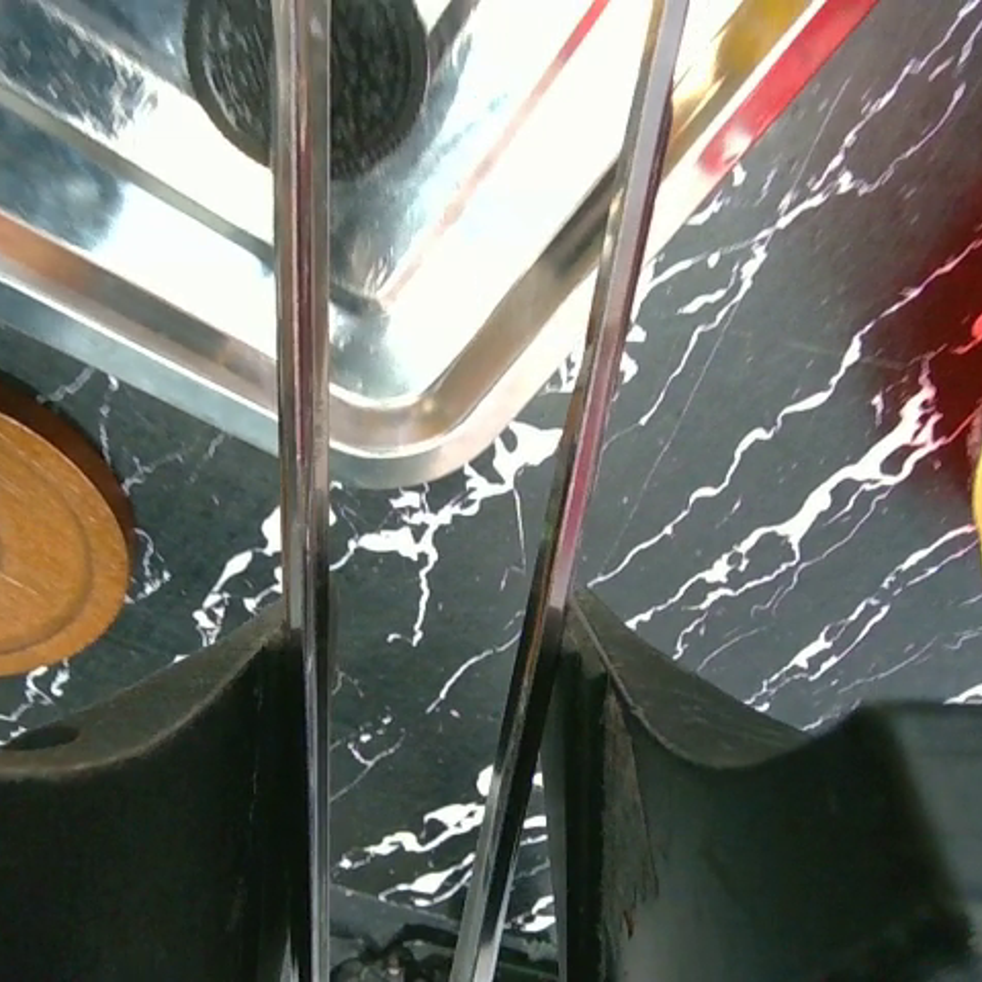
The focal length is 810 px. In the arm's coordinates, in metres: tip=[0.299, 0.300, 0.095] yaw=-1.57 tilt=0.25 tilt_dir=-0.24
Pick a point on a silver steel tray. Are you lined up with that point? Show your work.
Silver steel tray: at (23, 158)
Spot straight below the gripper: (422, 385)
Error right in the image ≈ -0.083 m
Error up in the image ≈ 0.058 m
Image right, in the arm's axes = (cos(yaw), sin(yaw)) = (cos(-1.57), sin(-1.57)) = (0.001, -1.000)
Image up, in the arm's axes = (-sin(yaw), cos(yaw)) = (1.000, 0.001)
Move = error right * image right + error up * image up = -0.083 * (0.001, -1.000) + 0.058 * (1.000, 0.001) = (0.058, 0.083) m
Target = tip + move = (0.299, 0.300) + (0.058, 0.083) = (0.357, 0.383) m
Length of the move = sqrt(0.058^2 + 0.083^2) = 0.101 m
Lined up (within 0.02 m)? 0.101 >= 0.02, so no
